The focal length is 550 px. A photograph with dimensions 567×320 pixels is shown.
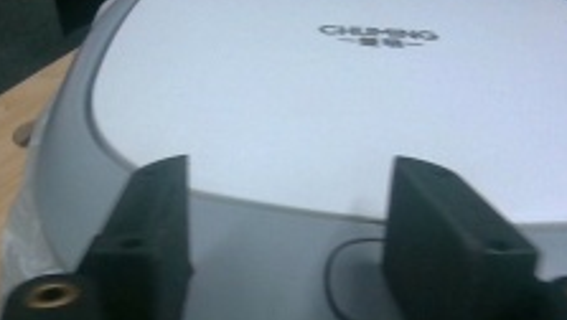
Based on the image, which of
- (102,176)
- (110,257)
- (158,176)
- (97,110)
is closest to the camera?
(110,257)

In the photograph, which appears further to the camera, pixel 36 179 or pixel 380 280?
pixel 36 179

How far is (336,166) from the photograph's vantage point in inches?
5.06

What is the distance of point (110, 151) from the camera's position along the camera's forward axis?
0.417 feet

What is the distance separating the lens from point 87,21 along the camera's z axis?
1.560 m

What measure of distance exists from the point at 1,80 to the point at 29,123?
132.0cm

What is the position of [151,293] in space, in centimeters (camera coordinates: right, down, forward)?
(-1.8, 1.8, 7.2)

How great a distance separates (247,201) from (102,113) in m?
0.050

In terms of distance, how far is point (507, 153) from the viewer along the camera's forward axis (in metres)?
0.141

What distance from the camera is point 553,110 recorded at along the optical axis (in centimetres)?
16.2

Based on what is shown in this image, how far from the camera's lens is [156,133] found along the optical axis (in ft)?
0.435

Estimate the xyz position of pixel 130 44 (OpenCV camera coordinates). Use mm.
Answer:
(-48, -36, 170)

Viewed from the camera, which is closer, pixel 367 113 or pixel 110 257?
pixel 110 257

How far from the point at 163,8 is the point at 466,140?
0.107 meters

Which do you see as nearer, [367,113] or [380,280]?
[380,280]

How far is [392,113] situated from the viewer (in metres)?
0.153

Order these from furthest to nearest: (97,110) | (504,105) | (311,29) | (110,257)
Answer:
(311,29)
(504,105)
(97,110)
(110,257)

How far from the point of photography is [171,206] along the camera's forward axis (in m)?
0.086

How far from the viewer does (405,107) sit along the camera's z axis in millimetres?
157

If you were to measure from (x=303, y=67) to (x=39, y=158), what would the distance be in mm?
80

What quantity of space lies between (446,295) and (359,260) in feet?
0.089

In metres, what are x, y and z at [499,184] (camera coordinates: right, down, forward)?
(0.048, 0.006, 0.129)
